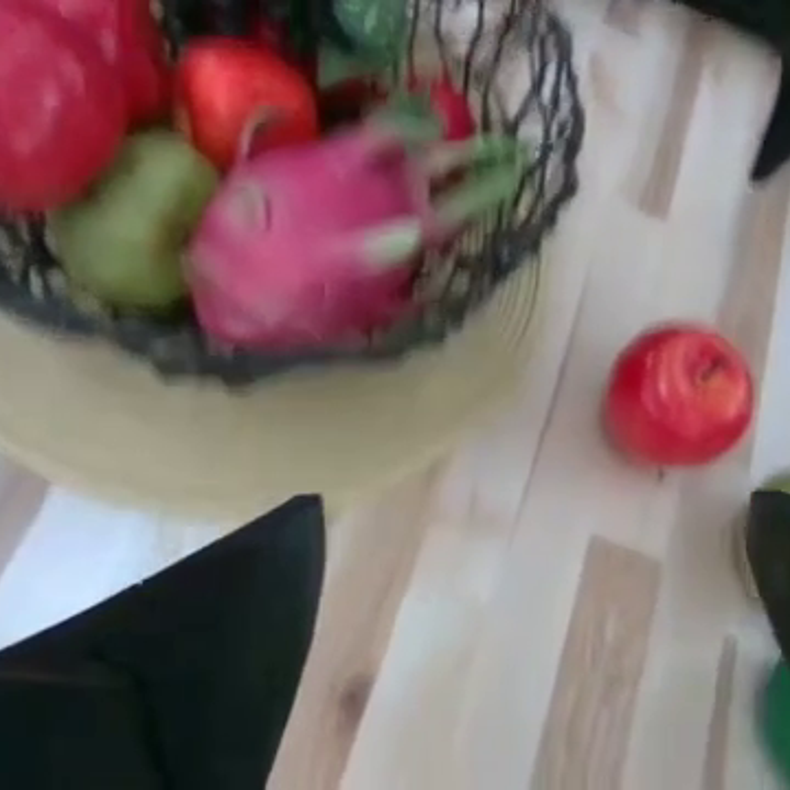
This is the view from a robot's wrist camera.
Question: Knock the pink dragon fruit near (321, 220) into the red apple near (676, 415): which way does the red apple go on camera, right or left?
Answer: Right.

Question: If a sideways scanning beam hits the pink dragon fruit near (321, 220) after the red apple, is it travelling toward the left or right?
Answer: Left.

